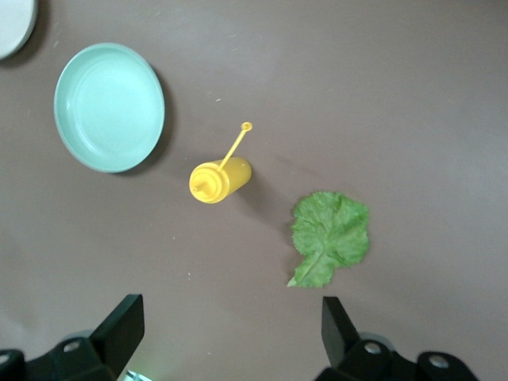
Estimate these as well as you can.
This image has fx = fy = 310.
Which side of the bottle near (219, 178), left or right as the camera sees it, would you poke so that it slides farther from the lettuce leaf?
right

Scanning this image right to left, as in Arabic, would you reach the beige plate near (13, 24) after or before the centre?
after

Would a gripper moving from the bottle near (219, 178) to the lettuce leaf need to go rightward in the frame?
yes

